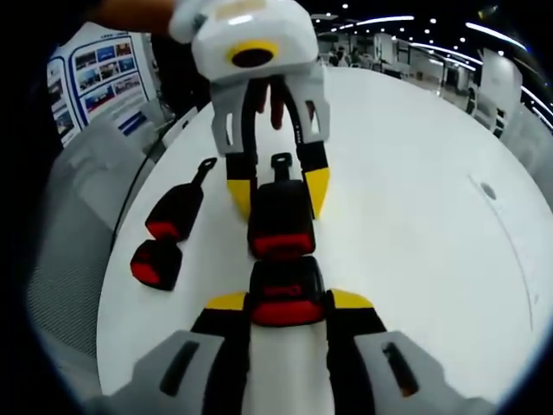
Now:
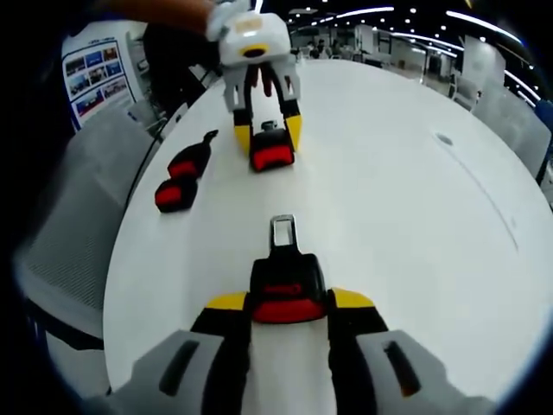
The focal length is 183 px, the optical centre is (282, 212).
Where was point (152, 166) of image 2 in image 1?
[140, 198]
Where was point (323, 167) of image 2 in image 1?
[352, 252]
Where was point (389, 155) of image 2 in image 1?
[434, 226]
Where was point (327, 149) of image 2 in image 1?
[359, 215]
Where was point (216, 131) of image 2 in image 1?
[214, 160]
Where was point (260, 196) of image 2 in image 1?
hidden
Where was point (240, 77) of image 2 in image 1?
[236, 99]
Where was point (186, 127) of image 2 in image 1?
[184, 145]
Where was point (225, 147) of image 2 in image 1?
[221, 191]
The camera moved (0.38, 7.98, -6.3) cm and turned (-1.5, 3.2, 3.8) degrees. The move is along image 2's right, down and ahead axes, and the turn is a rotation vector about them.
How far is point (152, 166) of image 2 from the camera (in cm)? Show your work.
In image 1: (140, 198)
Lens distortion: too large to triangulate
Depth by eye ≈ 29.5 cm
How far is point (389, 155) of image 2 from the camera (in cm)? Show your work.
In image 1: (434, 226)
Lens distortion: too large to triangulate
Depth by eye ≈ 21.3 cm
